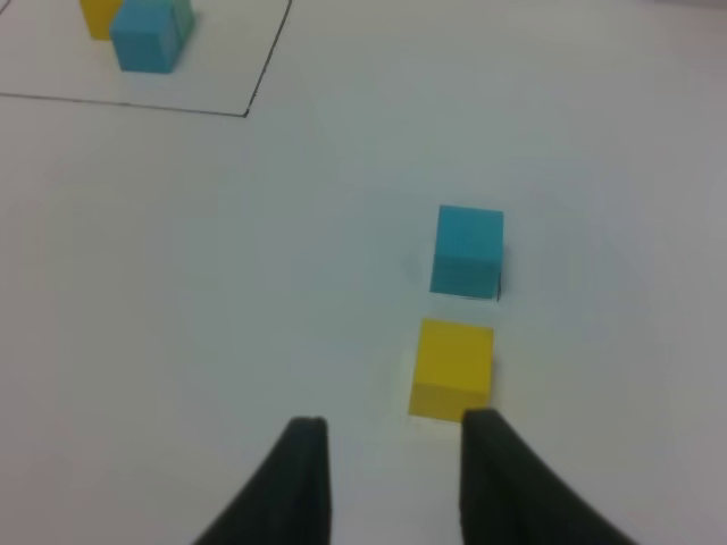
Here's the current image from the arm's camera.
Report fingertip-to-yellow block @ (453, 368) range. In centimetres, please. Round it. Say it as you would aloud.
twenty-five centimetres
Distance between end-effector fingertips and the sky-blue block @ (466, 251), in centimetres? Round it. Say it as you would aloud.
thirty centimetres
